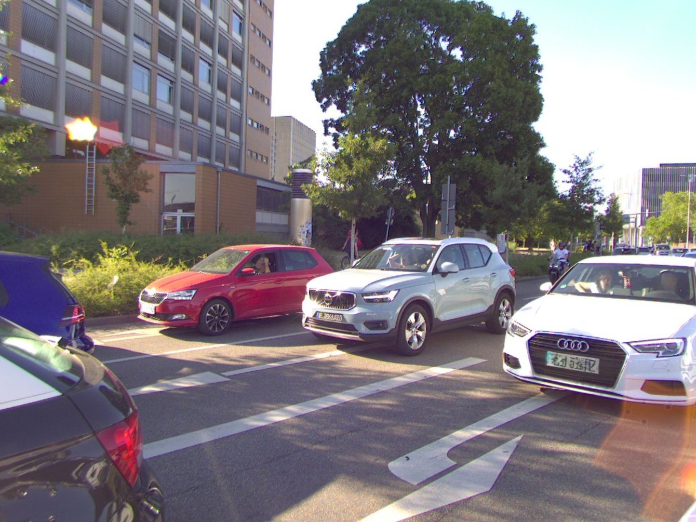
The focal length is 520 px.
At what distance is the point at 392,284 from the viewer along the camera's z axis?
23.1 ft

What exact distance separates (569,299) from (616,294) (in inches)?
20.1

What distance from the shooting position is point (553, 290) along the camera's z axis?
6341 mm

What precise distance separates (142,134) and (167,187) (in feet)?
49.4

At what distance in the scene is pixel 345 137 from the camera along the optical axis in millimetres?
15166

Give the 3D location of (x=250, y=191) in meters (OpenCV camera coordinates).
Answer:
(-6.12, -4.16, 31.73)

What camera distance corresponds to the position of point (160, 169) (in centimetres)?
2699

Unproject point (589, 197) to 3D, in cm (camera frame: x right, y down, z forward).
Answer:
(1484, -379, 3313)

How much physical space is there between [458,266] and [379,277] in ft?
4.47

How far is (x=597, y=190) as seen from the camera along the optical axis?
33153mm

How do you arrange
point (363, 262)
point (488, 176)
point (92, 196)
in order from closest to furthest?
1. point (363, 262)
2. point (92, 196)
3. point (488, 176)

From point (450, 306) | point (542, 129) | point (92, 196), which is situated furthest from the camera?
point (542, 129)

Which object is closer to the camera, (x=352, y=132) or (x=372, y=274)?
(x=372, y=274)

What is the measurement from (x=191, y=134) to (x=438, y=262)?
4354cm

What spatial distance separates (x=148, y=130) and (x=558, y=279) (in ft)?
133

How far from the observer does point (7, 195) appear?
911 inches

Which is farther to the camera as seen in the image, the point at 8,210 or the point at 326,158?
the point at 8,210

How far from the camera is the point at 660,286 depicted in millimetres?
6523

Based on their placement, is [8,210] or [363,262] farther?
[8,210]

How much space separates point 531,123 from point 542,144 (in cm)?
201

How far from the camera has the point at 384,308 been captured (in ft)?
22.7

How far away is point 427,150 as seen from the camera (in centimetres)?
3386

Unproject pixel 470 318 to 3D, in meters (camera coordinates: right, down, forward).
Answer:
(1.91, 0.86, 8.33)
